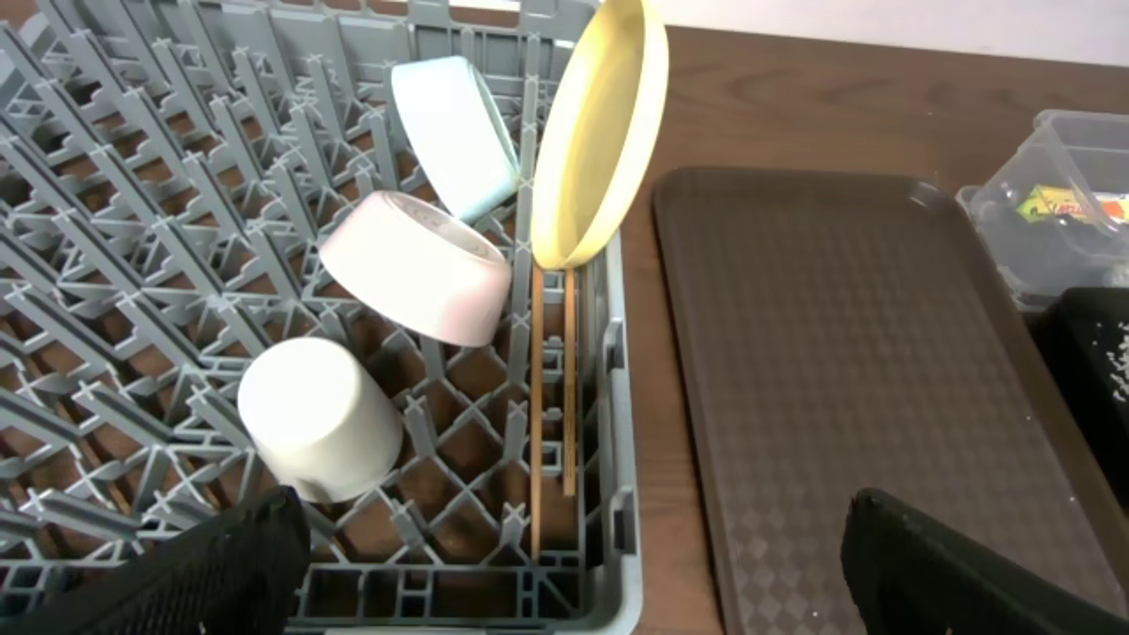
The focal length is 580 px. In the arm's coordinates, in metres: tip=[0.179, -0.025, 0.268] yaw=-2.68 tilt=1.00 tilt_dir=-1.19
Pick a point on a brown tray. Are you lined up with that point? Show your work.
Brown tray: pixel (868, 380)
Spot straight below the gripper: (503, 621)
Offset right in the image ≈ 0.272 m
Offset up in the image ≈ 0.171 m
Image right, in the arm's axes = (cos(yaw), sin(yaw)) = (cos(-2.68), sin(-2.68)) = (-0.895, -0.445)
Image up, in the arm's axes = (-sin(yaw), cos(yaw)) = (0.445, -0.895)
Move = offset right × image right + offset up × image up = 0.272 × (-0.895, -0.445) + 0.171 × (0.445, -0.895) = (-0.167, -0.274) m
New position = tip + move = (0.179, -0.025) + (-0.167, -0.274) = (0.012, -0.299) m
Distance to move = √((-0.167)² + (-0.274)²) = 0.321 m
Lined up (within 0.02 m)? 0.321 ≥ 0.02, so no
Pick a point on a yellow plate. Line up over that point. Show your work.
Yellow plate: pixel (605, 115)
Spot straight below the gripper: (503, 621)
Offset right in the image ≈ 0.050 m
Offset up in the image ≈ 0.321 m
Image right, in the arm's axes = (cos(yaw), sin(yaw)) = (cos(-2.68), sin(-2.68)) = (-0.895, -0.445)
Image up, in the arm's axes = (-sin(yaw), cos(yaw)) = (0.445, -0.895)
Move = offset right × image right + offset up × image up = 0.050 × (-0.895, -0.445) + 0.321 × (0.445, -0.895) = (0.098, -0.310) m
New position = tip + move = (0.179, -0.025) + (0.098, -0.310) = (0.277, -0.335) m
Distance to move = √(0.098² + (-0.310)²) = 0.325 m
Lined up before moving (within 0.02 m)? 0.325 ≥ 0.02, so no
